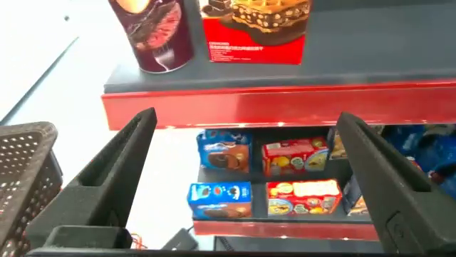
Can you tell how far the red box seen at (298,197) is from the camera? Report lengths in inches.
Around 17.8 in.
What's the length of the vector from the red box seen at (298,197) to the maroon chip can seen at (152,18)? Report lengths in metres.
It's about 0.393 m.
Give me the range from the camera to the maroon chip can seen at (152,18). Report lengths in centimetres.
Maybe 19.9 cm.
